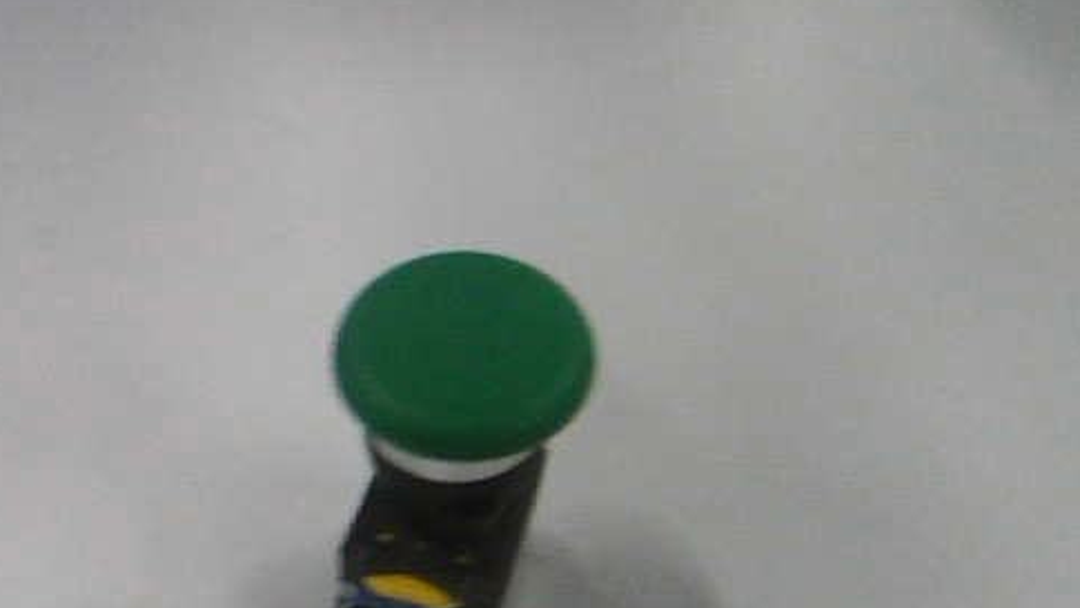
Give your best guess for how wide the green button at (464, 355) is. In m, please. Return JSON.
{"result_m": 0.037}
